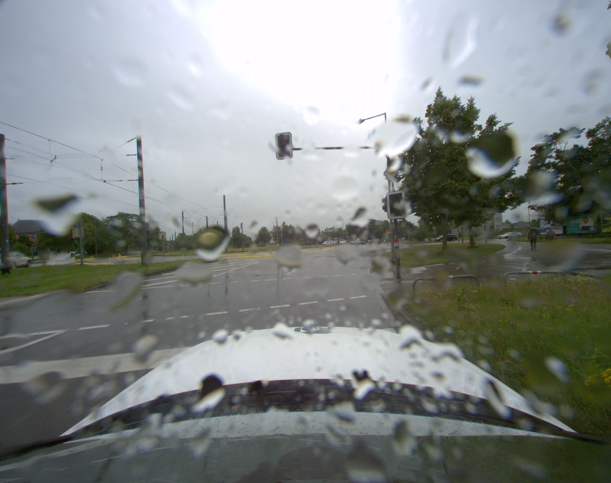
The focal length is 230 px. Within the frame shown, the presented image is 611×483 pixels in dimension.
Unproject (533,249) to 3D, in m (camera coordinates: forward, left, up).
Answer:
(17.56, -17.16, -0.71)

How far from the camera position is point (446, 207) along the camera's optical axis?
17789 mm

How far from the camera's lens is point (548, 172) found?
3475 cm

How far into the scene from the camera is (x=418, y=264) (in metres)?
11.7

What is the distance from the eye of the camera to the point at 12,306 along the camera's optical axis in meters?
5.90

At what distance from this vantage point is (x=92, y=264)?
22092 millimetres

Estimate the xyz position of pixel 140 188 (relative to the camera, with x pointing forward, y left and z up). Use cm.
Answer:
(1457, 1078, 327)

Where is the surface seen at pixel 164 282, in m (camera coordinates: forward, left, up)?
(9.01, 5.72, -1.64)

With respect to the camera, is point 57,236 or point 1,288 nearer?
point 1,288

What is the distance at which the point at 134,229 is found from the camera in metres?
74.5

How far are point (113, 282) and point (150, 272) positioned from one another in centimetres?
231

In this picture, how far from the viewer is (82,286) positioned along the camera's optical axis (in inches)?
312

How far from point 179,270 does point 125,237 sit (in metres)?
76.5

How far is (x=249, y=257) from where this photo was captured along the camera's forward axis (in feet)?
69.7

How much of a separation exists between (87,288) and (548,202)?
180 ft

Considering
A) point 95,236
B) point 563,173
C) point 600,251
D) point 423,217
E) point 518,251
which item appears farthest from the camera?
point 95,236

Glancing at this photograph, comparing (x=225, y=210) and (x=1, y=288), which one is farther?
(x=225, y=210)

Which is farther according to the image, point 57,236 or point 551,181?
point 57,236

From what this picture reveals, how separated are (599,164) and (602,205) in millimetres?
9982

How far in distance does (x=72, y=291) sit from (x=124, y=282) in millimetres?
1628

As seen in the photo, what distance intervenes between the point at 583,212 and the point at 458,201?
39.4 meters

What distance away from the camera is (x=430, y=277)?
212 inches

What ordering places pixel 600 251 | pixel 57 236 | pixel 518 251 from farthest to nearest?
1. pixel 57 236
2. pixel 518 251
3. pixel 600 251
